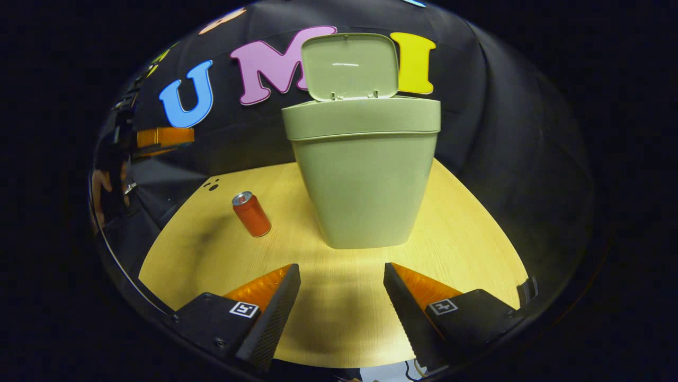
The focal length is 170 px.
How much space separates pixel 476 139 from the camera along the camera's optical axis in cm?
49.8

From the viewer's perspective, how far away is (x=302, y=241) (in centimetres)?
35.4

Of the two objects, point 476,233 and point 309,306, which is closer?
point 309,306

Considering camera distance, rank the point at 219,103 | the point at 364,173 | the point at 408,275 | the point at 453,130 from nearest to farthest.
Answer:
the point at 408,275 → the point at 364,173 → the point at 219,103 → the point at 453,130

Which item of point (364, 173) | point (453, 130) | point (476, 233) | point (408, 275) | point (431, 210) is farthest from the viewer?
point (453, 130)

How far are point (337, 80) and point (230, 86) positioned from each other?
404 mm

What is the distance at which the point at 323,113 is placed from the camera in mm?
157

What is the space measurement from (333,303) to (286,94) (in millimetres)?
618

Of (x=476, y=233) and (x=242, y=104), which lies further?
(x=242, y=104)

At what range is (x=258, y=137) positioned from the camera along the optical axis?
1.825 ft

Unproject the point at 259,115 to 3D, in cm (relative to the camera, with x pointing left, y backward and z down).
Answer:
(27.5, -48.0, -31.2)

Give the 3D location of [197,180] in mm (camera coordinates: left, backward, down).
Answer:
(772, -676, -95)

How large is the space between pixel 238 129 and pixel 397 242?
0.657 meters

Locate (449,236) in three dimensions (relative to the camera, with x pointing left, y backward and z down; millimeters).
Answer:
(-228, -289, 97)

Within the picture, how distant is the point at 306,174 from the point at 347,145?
72 millimetres

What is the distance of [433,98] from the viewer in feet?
1.400

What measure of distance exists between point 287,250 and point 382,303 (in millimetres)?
227

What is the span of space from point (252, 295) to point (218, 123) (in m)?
0.679

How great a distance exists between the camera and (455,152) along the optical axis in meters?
0.580

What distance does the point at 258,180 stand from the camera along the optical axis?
0.613 m

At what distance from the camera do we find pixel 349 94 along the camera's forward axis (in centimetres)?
28.8

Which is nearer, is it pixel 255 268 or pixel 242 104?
pixel 255 268

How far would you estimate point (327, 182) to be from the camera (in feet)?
0.712
